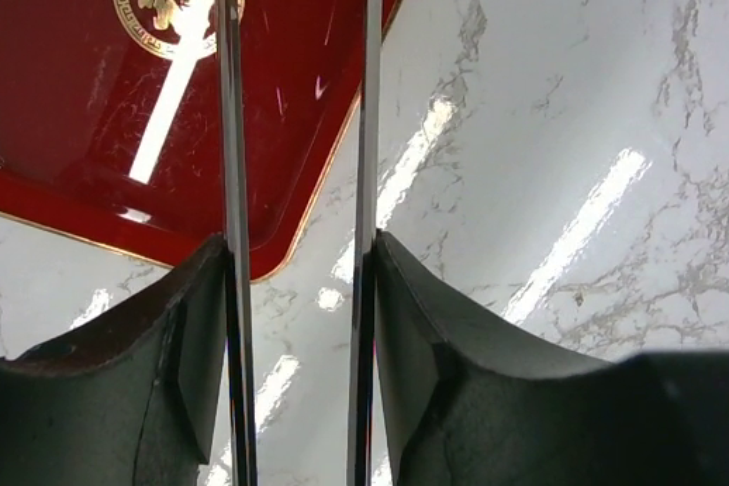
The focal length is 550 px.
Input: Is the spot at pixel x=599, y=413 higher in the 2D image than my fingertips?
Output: No.
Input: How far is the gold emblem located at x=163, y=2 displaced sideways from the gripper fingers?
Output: The horizontal offset in the image from the tool tip to the gold emblem located at x=163, y=2 is 5.8cm to the left.
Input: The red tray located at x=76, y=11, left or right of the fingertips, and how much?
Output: In the left-right direction, the red tray located at x=76, y=11 is displaced from the claw by 9.6cm to the left.
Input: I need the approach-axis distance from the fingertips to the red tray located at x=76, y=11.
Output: Counting only the direction the gripper points, the red tray located at x=76, y=11 is ahead of the jaw tips by 12.3cm.
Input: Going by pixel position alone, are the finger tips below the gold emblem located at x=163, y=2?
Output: Yes.
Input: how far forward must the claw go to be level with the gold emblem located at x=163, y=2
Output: The forward distance from the fingertips along the gripper's pointing direction to the gold emblem located at x=163, y=2 is 12.5cm.
